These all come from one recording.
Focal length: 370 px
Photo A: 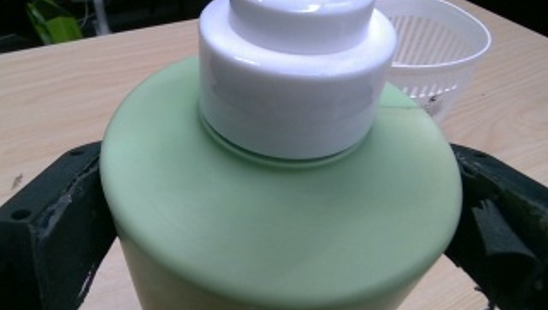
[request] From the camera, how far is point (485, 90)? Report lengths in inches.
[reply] Looks like 17.8 inches.
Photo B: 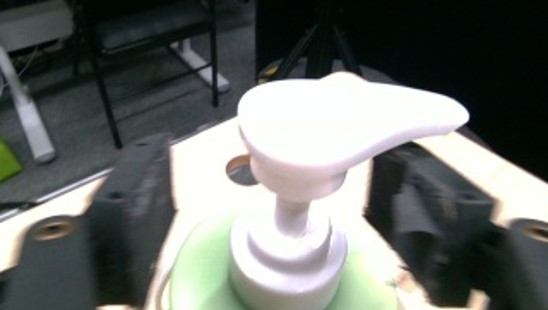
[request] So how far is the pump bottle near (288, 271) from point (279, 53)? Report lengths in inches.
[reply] approx 57.5 inches
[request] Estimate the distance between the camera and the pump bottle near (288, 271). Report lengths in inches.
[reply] The camera is 4.0 inches from the pump bottle near (288, 271).
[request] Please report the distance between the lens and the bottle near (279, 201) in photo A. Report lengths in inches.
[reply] The depth is 2.6 inches.
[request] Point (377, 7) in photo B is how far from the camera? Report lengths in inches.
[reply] It's about 52.8 inches away.
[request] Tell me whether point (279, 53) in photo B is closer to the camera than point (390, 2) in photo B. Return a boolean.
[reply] False
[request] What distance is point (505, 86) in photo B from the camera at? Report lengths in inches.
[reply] Depth: 46.6 inches.
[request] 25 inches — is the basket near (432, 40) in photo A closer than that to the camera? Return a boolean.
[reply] True
